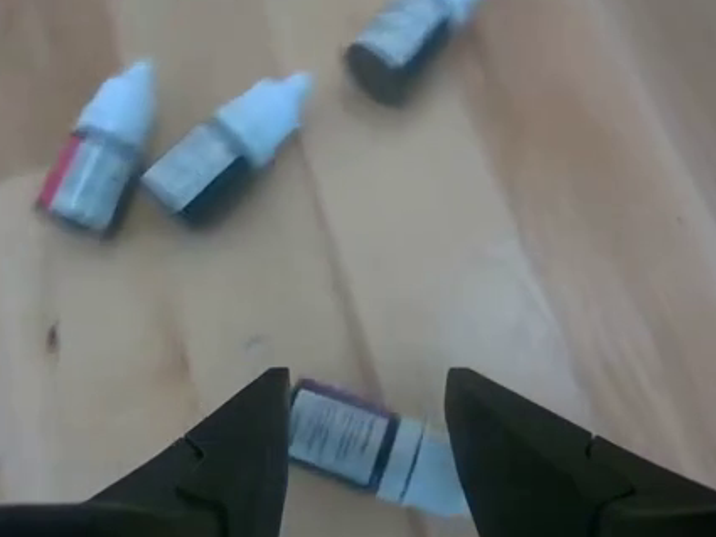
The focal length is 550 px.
If the small dark food coloring bottle at (358, 443) had to go to where the white cap at (260, 115) is, what would the move be in the camera's left/right, up/down and forward/back directions?
A. 0.022m to the left; 0.075m down; 0.016m forward B. 0.022m to the left; 0.075m up; 0.016m forward C. 0.022m to the right; 0.075m up; 0.016m forward D. 0.022m to the right; 0.075m down; 0.016m forward
B
Is the white cap at (260, 115) narrower than 0.03m or not?
A. Yes B. No
A
